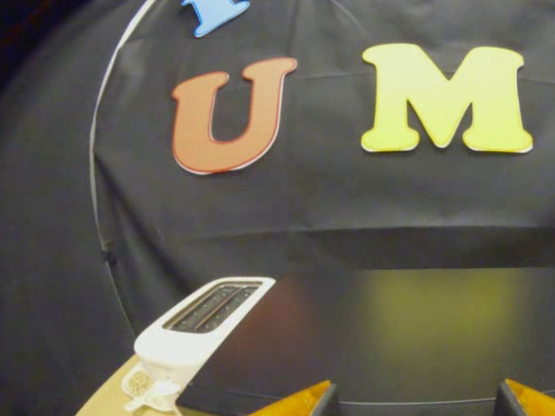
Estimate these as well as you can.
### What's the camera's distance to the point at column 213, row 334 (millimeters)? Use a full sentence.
The distance between the camera and the point at column 213, row 334 comes out to 292 millimeters.

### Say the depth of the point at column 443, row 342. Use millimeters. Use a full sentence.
The point at column 443, row 342 has a depth from the camera of 162 millimeters.

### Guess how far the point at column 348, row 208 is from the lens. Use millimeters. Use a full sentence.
Looking through the camera, the point at column 348, row 208 is about 605 millimeters away.

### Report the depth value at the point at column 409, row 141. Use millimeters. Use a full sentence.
The point at column 409, row 141 sits 572 millimeters from the camera.

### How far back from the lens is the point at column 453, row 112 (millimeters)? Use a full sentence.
The estimated depth of the point at column 453, row 112 from the camera is 543 millimeters.

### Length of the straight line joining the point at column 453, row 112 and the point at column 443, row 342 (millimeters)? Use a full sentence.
The direct distance between the point at column 453, row 112 and the point at column 443, row 342 works out to 549 millimeters.

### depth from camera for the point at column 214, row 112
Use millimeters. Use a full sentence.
In camera coordinates, the point at column 214, row 112 has a depth of 733 millimeters.

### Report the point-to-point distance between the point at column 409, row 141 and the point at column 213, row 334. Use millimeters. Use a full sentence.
Between the point at column 409, row 141 and the point at column 213, row 334, the distance is 507 millimeters.

